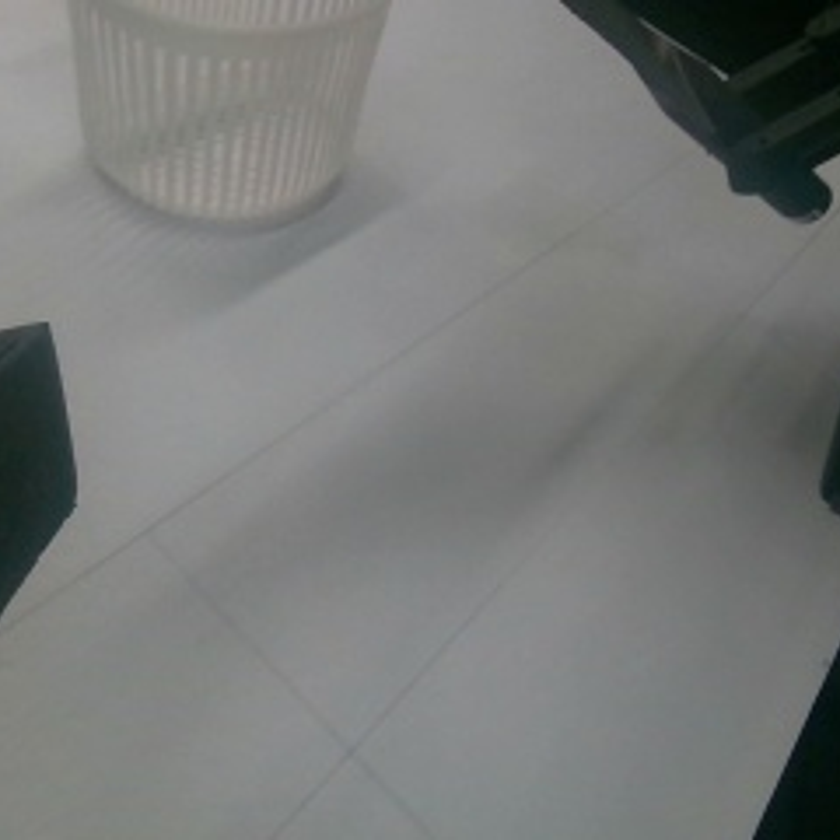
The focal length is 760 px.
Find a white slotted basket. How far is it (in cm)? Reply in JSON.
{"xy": [222, 78], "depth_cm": 26.7}
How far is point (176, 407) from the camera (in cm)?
27.1
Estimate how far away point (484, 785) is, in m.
0.22
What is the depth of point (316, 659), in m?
0.23
